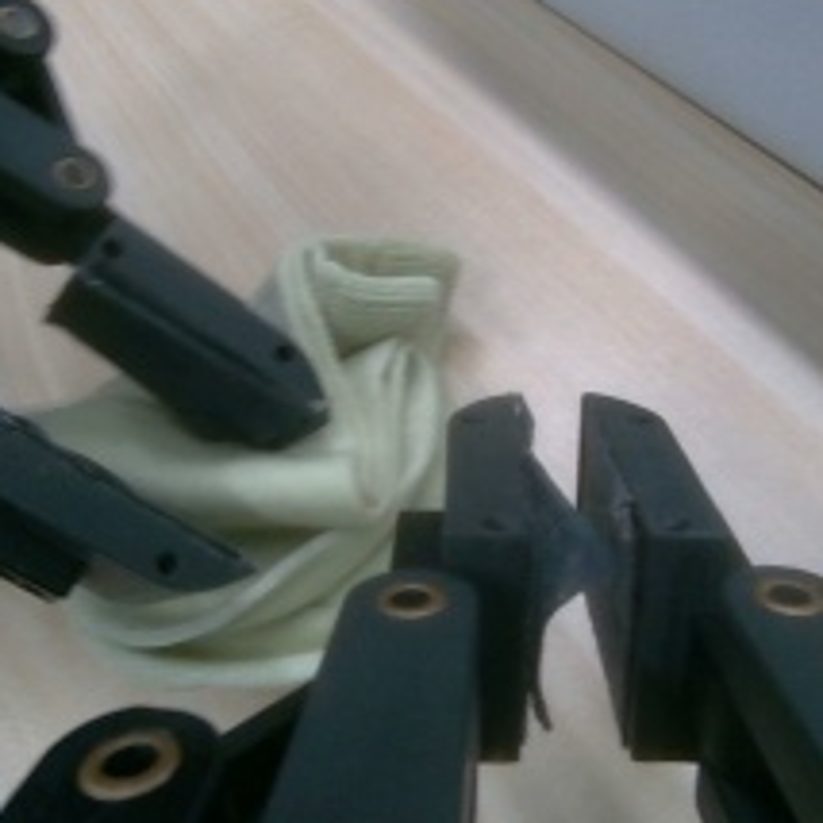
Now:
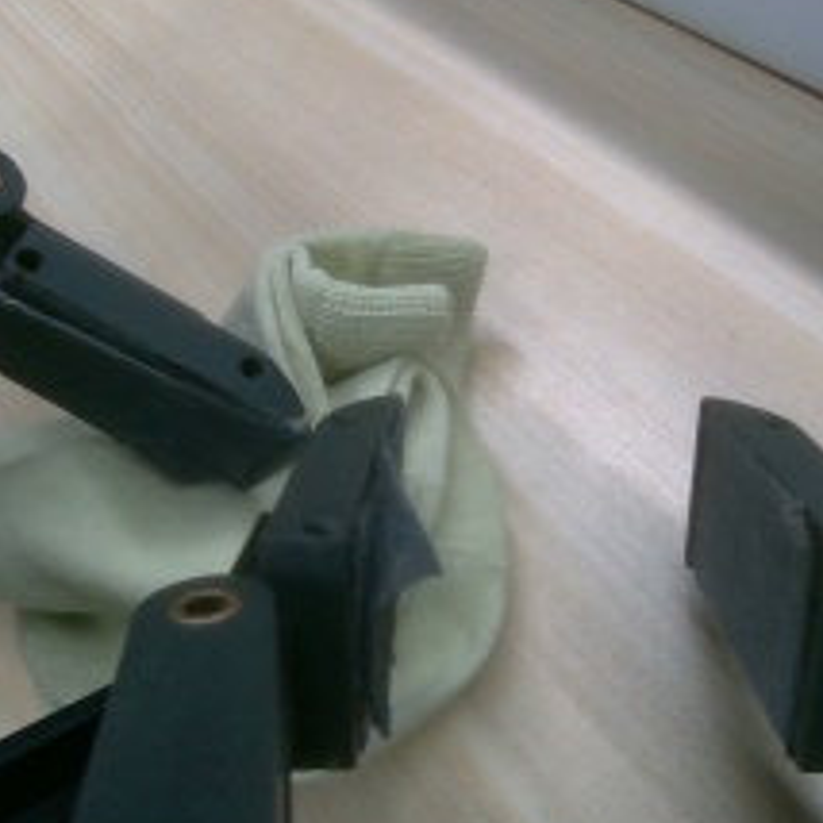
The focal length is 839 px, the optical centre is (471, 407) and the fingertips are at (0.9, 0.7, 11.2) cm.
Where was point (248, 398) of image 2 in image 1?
[280, 379]
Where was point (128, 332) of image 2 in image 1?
[187, 315]
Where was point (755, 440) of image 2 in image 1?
[617, 435]
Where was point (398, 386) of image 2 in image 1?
[396, 361]
